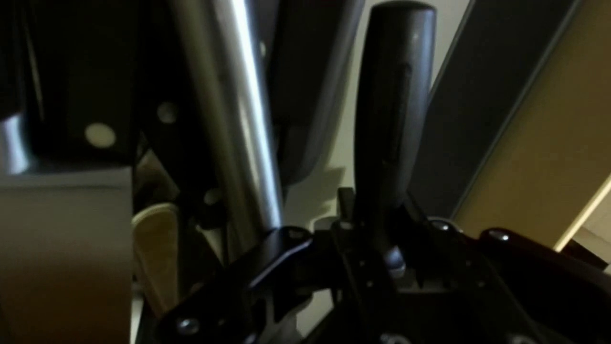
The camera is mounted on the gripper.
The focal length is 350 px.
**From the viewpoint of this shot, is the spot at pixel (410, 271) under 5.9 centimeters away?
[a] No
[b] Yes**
[a]

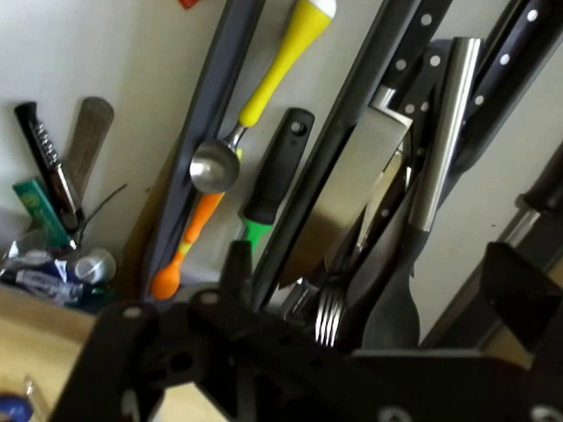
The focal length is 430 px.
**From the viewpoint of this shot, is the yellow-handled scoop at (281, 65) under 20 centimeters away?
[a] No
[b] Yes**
[a]

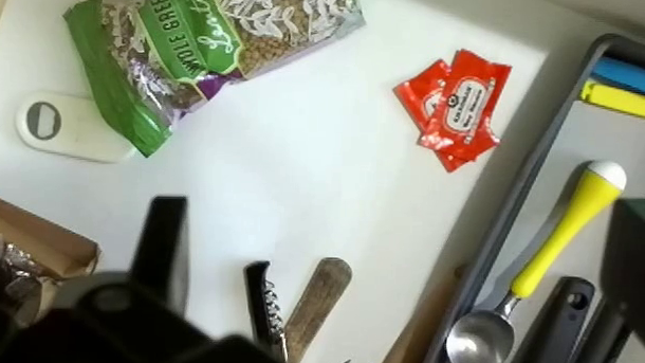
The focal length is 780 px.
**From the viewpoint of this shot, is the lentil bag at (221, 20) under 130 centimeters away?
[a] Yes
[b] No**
[a]

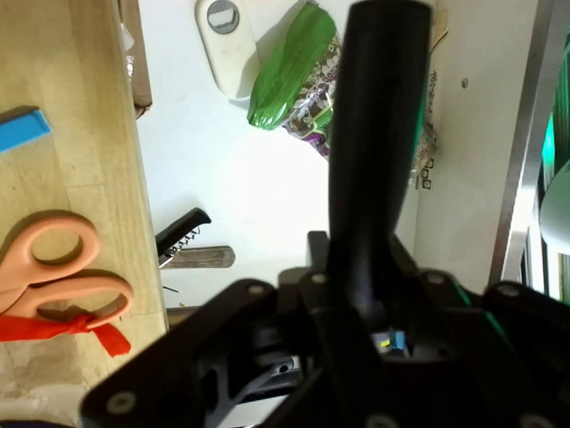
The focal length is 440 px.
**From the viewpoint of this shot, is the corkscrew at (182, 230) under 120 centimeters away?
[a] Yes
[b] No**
[a]

